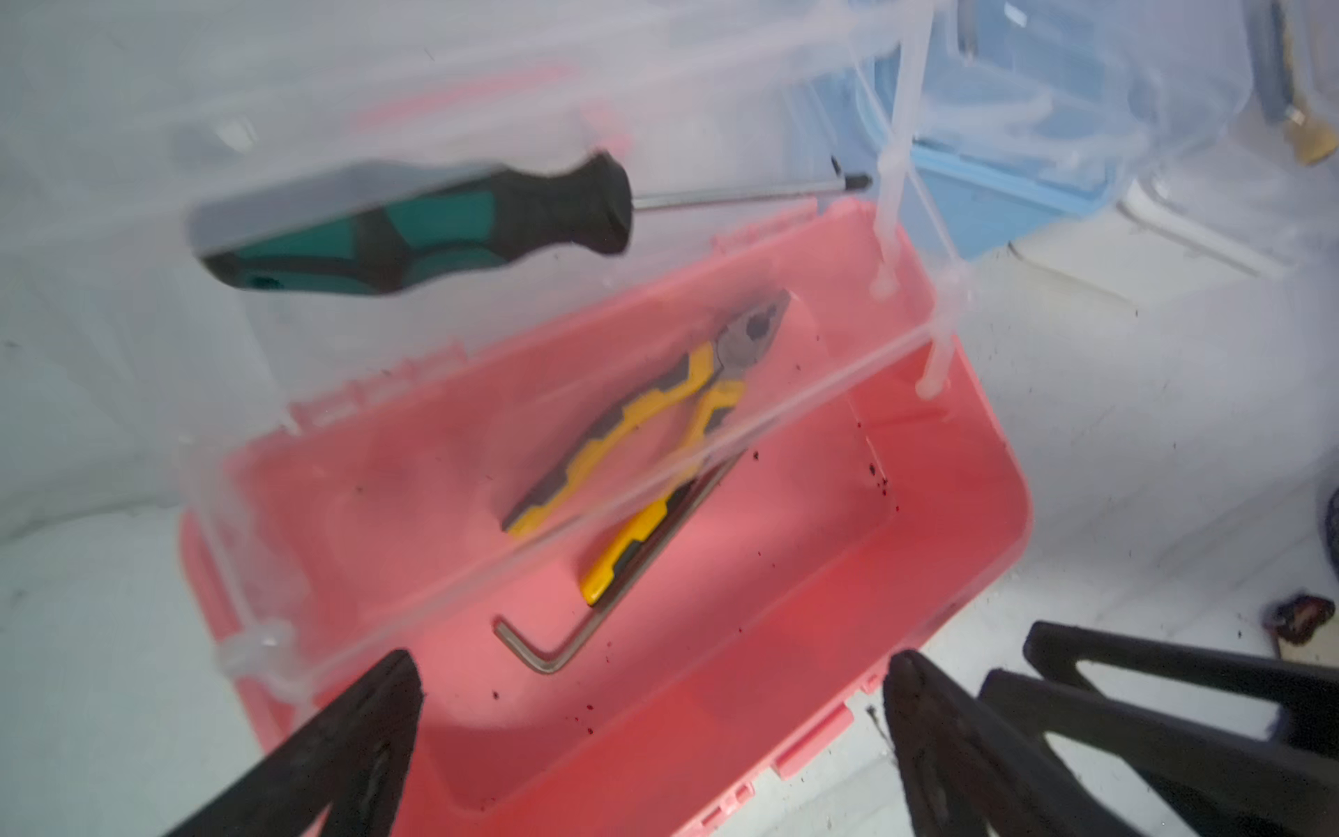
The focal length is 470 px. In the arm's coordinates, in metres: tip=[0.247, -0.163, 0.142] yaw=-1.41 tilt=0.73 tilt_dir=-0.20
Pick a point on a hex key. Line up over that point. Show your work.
Hex key: at (549, 666)
Going straight down, the gripper lands at: (577, 590)
Gap right in the picture: about -0.012 m
Gap up in the picture: about -0.029 m
Picture right, in the arm's axes = (cos(yaw), sin(yaw)) = (cos(-1.41), sin(-1.41)) = (0.160, -0.987)
Picture up, in the arm's axes = (-sin(yaw), cos(yaw)) = (0.987, 0.160)
Move = gap right * picture right + gap up * picture up = -0.012 * (0.160, -0.987) + (-0.029) * (0.987, 0.160) = (-0.031, 0.007) m
Target = tip + move = (0.247, -0.163) + (-0.031, 0.007) = (0.216, -0.156) m
Distance to move = sqrt((-0.031)^2 + 0.007^2) = 0.032 m
Lined up before moving (within 0.02 m)? 0.032 >= 0.02, so no
